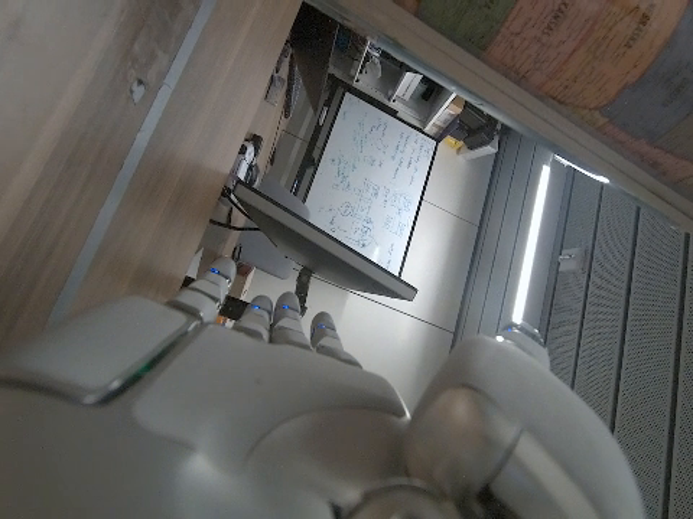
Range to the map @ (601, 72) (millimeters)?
186 millimeters

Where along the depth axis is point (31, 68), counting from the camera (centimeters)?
15.5 centimeters

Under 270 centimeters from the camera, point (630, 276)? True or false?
True

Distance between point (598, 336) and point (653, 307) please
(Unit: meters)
0.234 meters

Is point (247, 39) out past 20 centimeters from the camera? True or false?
True

